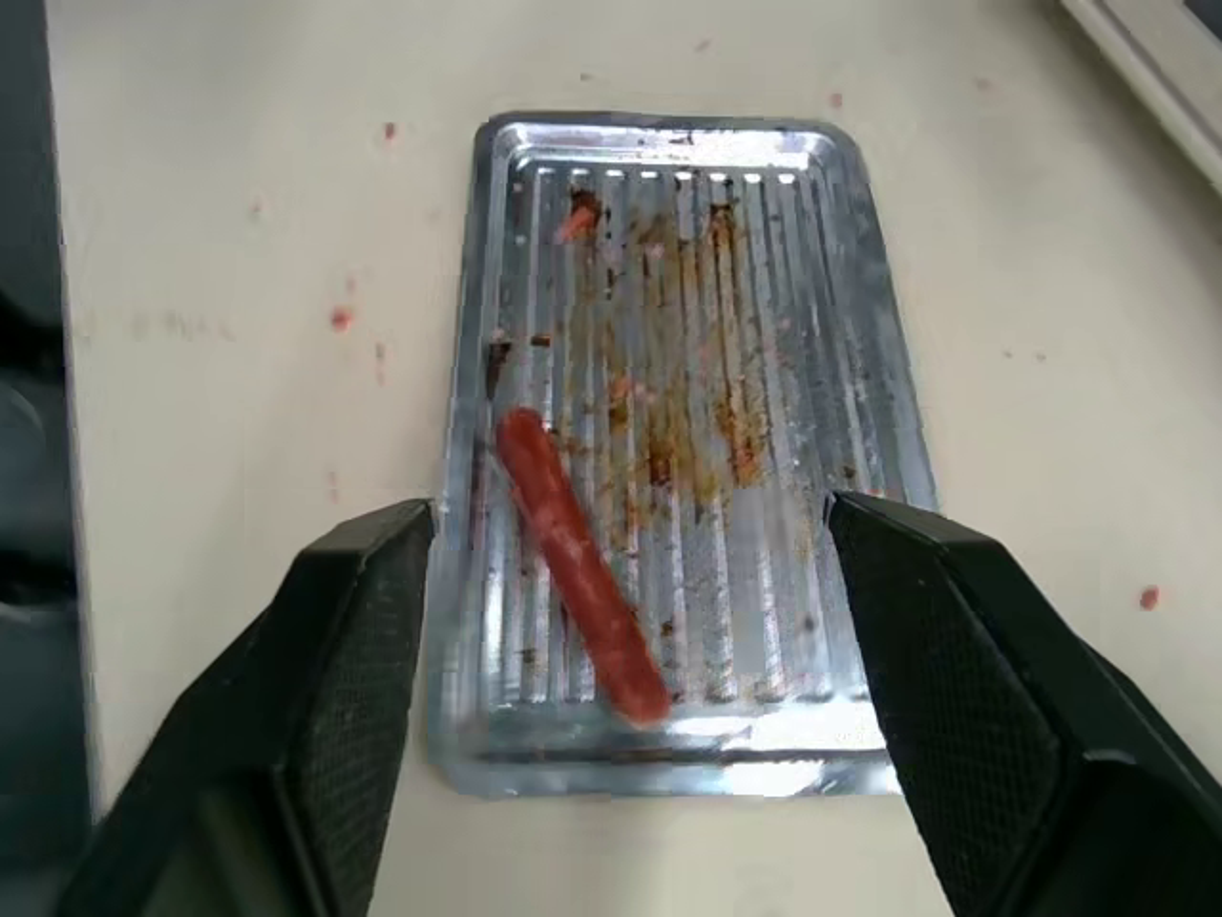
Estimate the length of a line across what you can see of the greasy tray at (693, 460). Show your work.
Actual size ≈ 14.0 cm
Edge pixels: (448, 450), (928, 471)
Size in the image = √((928 - 448)² + (471 - 450)²) = 480 px
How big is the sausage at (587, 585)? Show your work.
Actual size ≈ 9.2 cm
Edge pixels: (508, 411), (650, 722)
Size in the image = √((650 - 508)² + (722 - 411)²) = 342 px
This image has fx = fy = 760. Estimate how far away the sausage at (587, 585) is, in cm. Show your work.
Depth = focal length × actual size / size in the image = 760 × 9.2 / 342 = 20.4 cm
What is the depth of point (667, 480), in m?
0.221
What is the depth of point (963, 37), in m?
0.309
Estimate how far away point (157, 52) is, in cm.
29.0
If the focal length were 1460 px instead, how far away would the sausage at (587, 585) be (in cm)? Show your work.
Depth = focal length × actual size / size in the image = 1460 × 9.2 / 342 = 39.3 cm
